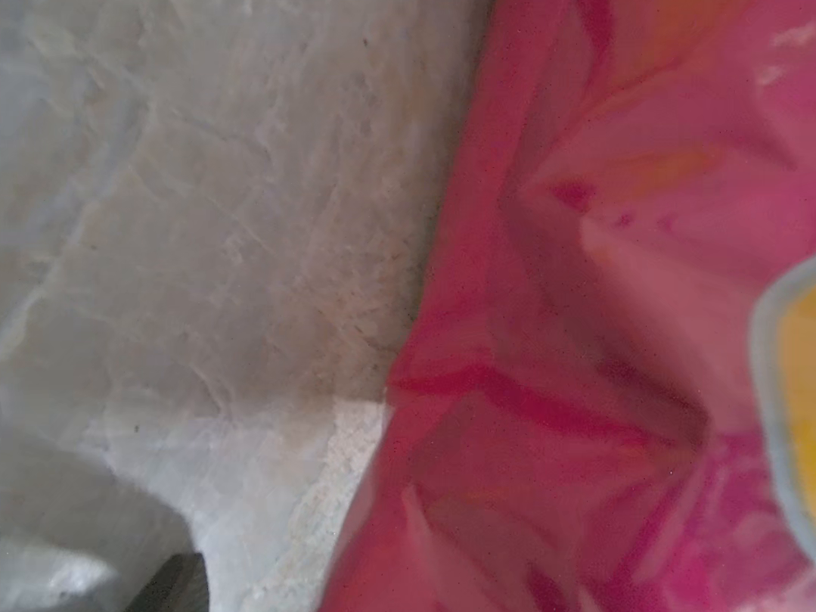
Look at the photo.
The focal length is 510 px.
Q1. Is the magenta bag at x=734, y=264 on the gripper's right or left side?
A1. right

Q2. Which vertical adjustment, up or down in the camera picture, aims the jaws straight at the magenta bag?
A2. up

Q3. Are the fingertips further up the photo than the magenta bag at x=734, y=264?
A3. no

